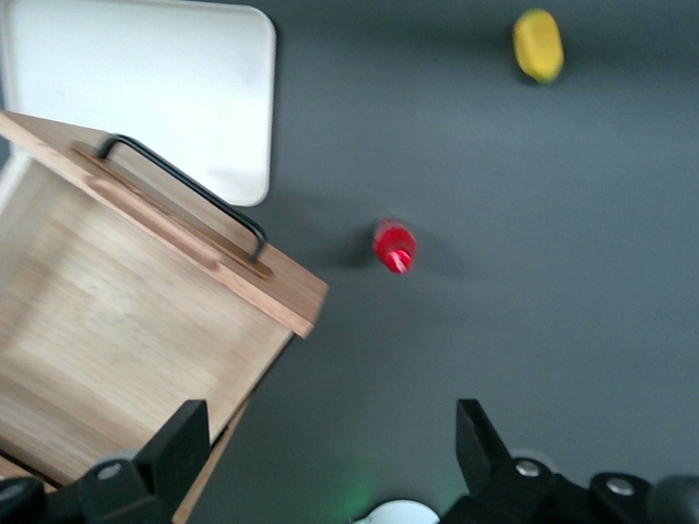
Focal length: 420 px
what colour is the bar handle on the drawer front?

The bar handle is black.

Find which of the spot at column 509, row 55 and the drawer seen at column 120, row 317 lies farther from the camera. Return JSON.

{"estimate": "spot at column 509, row 55"}

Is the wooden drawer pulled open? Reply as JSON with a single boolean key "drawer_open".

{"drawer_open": true}

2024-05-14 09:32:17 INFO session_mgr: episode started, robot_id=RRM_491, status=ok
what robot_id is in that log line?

RRM_491

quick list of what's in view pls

An open wooden drawer, a white tray, a small red bottle-like object, a yellow lemon-like object, part of a white rounded object and black gripper parts, all over a dark grey surface.

